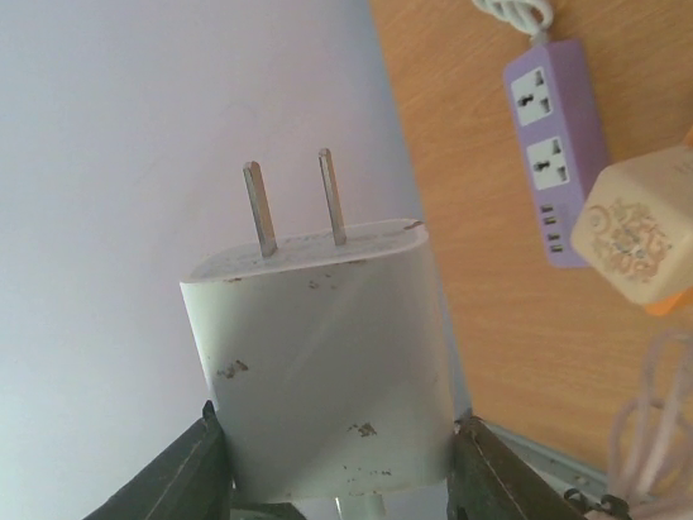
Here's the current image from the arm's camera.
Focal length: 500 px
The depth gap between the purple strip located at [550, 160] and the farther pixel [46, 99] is 16.6 centimeters.
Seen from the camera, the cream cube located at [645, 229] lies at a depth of 23.6 centimeters.
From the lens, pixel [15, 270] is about 51.3 centimeters away.
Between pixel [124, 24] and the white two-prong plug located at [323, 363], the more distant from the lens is pixel [124, 24].
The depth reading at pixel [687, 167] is 25.3 centimeters.
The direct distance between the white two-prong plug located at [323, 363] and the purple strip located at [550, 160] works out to 32.9 centimeters.
